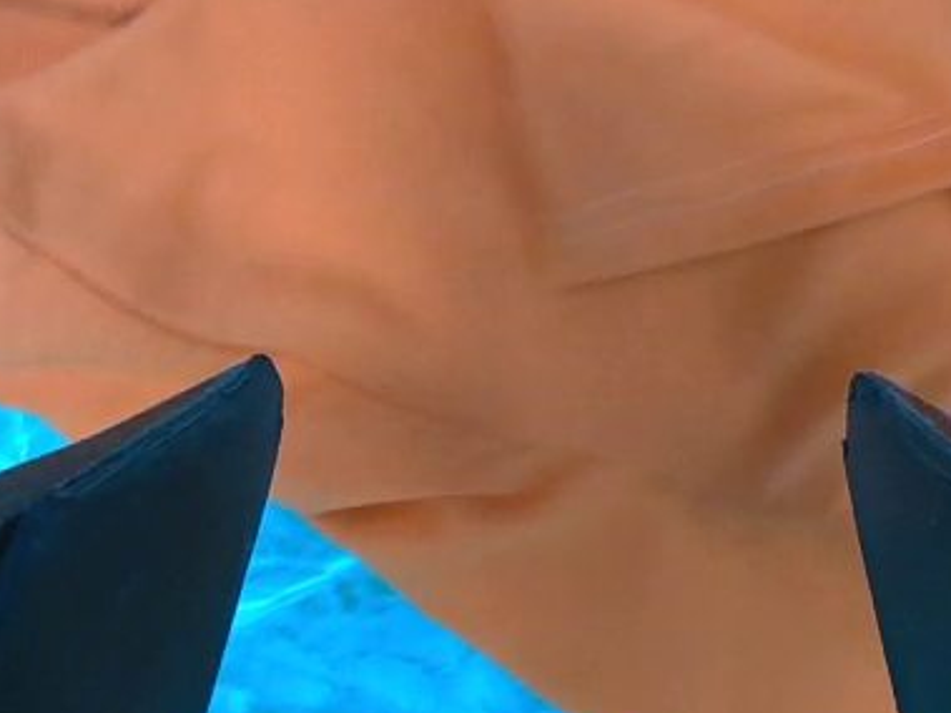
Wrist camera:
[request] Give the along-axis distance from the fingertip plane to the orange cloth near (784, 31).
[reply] 9.3cm more.
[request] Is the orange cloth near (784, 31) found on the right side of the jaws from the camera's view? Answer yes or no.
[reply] yes
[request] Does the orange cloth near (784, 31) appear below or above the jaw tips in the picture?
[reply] The orange cloth near (784, 31) appears above the jaw tips in the picture.
